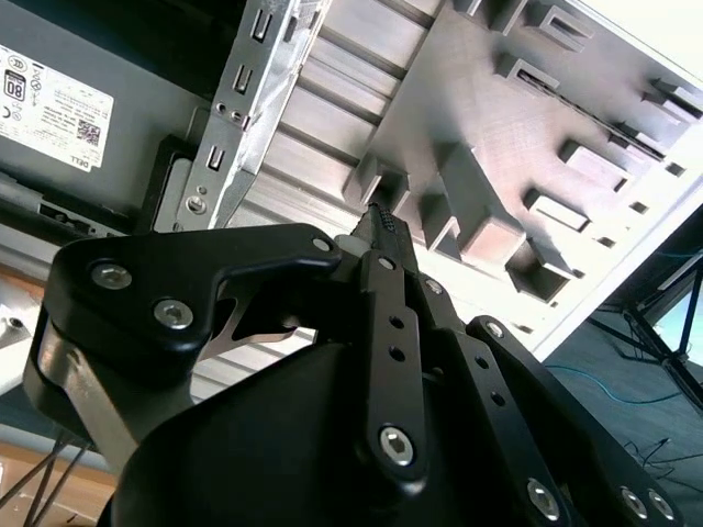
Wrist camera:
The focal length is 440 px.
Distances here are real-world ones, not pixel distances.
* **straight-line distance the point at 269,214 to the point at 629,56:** 0.31 m
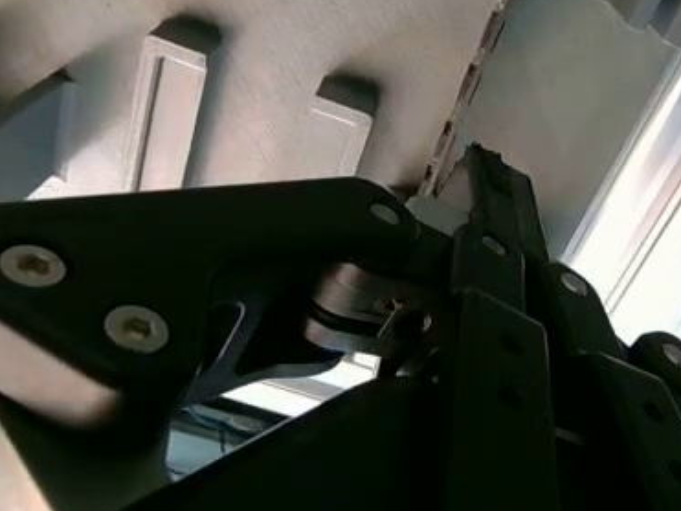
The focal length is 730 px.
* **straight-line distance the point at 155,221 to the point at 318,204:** 0.03 m
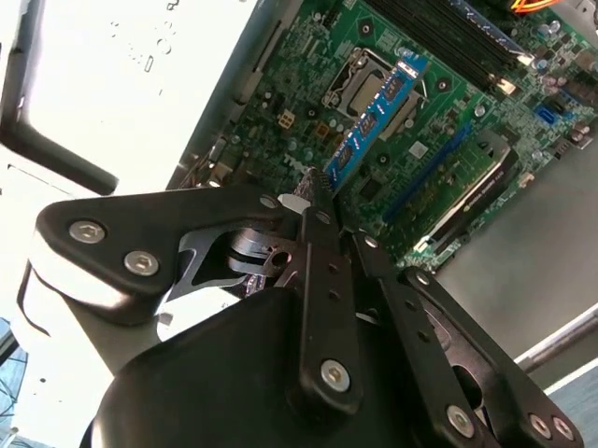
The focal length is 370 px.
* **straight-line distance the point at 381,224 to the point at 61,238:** 0.31 m
